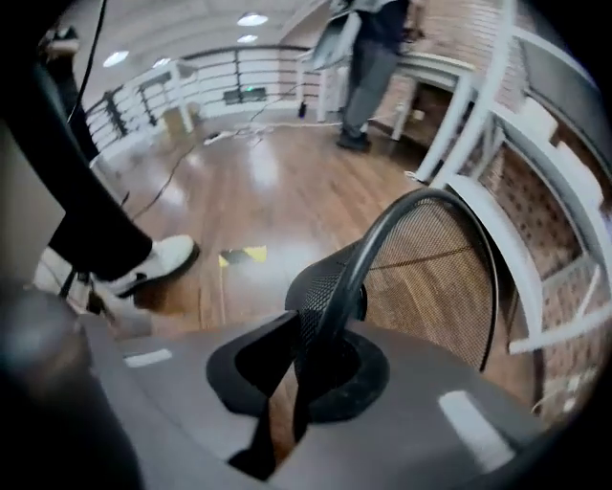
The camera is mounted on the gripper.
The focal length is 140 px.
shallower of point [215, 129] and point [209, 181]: point [209, 181]
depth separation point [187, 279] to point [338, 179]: 30.8 cm
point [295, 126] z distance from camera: 102.8 cm
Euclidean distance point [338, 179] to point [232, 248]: 52.1 cm
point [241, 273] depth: 33.8 cm
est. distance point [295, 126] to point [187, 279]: 130.7 cm
